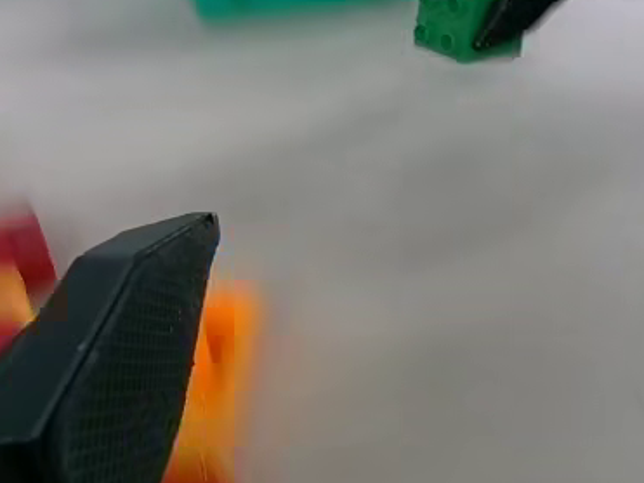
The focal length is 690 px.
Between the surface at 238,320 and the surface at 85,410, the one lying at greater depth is the surface at 238,320.
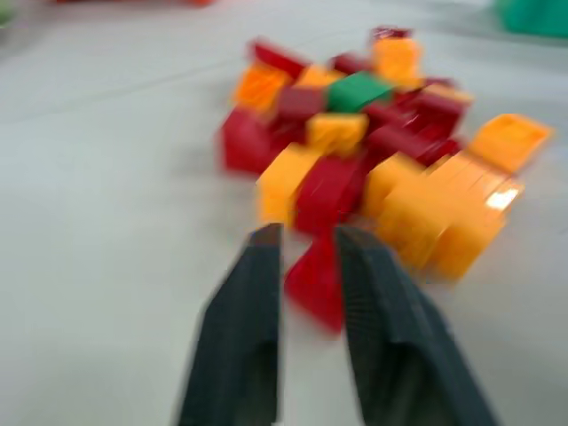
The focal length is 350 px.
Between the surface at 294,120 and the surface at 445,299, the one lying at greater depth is the surface at 294,120.
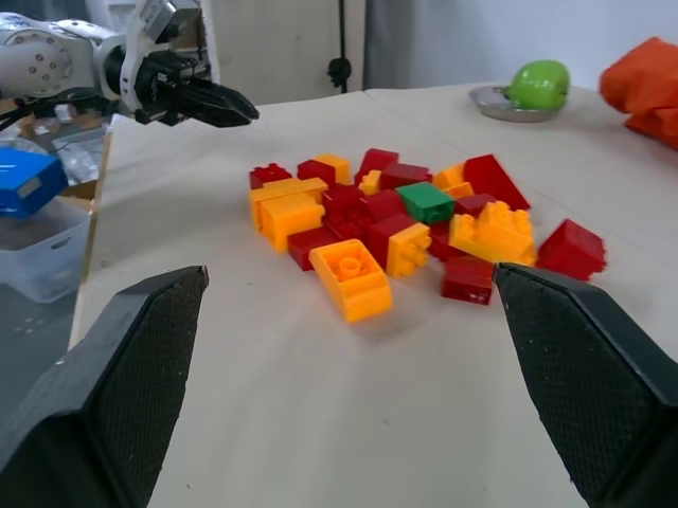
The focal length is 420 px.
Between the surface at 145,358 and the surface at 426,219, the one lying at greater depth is the surface at 426,219.
